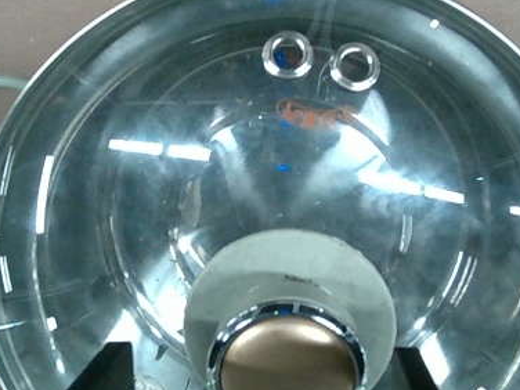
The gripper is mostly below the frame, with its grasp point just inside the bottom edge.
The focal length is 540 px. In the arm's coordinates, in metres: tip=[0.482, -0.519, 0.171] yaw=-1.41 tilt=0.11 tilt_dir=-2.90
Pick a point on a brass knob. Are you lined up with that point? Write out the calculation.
Brass knob: pixel (289, 378)
Where the gripper would land: (262, 382)
Error right in the picture ≈ 0.008 m
Error up in the picture ≈ 0.013 m
Picture right, in the arm's axes = (cos(yaw), sin(yaw)) = (cos(-1.41), sin(-1.41)) = (0.160, -0.987)
Picture up, in the arm's axes = (-sin(yaw), cos(yaw)) = (0.987, 0.160)
Move = error right × picture right + error up × picture up = 0.008 × (0.160, -0.987) + 0.013 × (0.987, 0.160) = (0.014, -0.006) m
New position = tip + move = (0.482, -0.519) + (0.014, -0.006) = (0.496, -0.525) m
Length of the move = √(0.014² + (-0.006)²) = 0.015 m
Lined up (within 0.02 m)? 0.015 < 0.02, so yes
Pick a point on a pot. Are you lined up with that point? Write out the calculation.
Pot: pixel (289, 168)
Where the gripper would land: (262, 382)
Error right in the picture ≈ 0.009 m
Error up in the picture ≈ 0.057 m
Picture right, in the arm's axes = (cos(yaw), sin(yaw)) = (cos(-1.41), sin(-1.41)) = (0.160, -0.987)
Picture up, in the arm's axes = (-sin(yaw), cos(yaw)) = (0.987, 0.160)
Move = error right × picture right + error up × picture up = 0.009 × (0.160, -0.987) + 0.057 × (0.987, 0.160) = (0.058, 0.000) m
New position = tip + move = (0.482, -0.519) + (0.058, 0.000) = (0.540, -0.519) m
Length of the move = √(0.058² + 0.000²) = 0.058 m
Lined up (within 0.02 m)? 0.058 ≥ 0.02, so no
